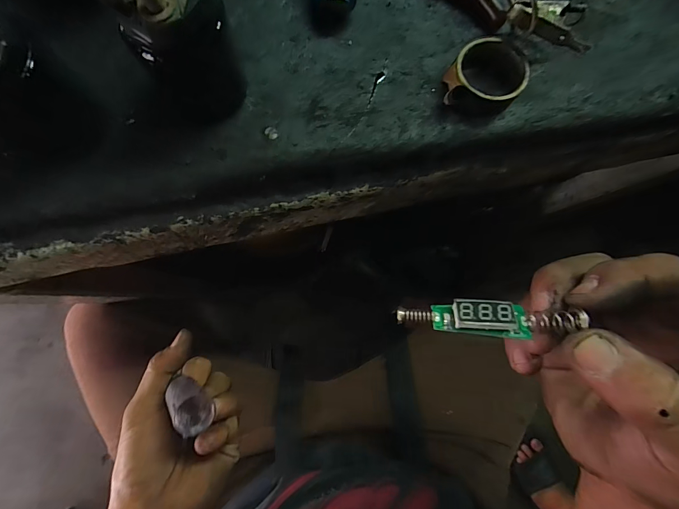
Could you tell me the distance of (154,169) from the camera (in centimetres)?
20.5

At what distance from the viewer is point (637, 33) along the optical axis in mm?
235

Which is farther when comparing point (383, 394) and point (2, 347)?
point (2, 347)

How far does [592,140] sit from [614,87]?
0.035 metres

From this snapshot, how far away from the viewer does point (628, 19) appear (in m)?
0.237

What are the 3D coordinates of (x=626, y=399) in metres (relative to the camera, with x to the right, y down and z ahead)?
(0.104, 0.053, 0.131)

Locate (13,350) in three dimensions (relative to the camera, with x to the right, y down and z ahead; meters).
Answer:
(-0.974, 0.285, 1.007)

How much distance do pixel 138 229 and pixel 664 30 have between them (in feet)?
1.230

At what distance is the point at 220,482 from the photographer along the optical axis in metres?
0.263

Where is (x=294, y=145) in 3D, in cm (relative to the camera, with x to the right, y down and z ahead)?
(-2.8, -6.7, 20.8)

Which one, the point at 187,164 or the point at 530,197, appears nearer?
the point at 187,164

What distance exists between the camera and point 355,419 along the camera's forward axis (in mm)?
424

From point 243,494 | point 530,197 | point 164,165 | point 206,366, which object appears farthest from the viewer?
point 530,197

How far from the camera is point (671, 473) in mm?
140

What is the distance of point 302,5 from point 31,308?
1.246m

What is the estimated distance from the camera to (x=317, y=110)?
8.38 inches

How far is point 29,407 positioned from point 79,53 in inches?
51.32

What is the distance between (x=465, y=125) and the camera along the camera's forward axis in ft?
0.714

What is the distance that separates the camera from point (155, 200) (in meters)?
0.206

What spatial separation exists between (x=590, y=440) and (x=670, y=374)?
7.7cm

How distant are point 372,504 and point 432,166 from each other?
0.946 ft

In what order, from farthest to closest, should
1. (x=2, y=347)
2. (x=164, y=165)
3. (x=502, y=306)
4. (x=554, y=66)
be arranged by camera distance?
(x=2, y=347) → (x=554, y=66) → (x=164, y=165) → (x=502, y=306)

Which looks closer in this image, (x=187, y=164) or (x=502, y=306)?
(x=502, y=306)
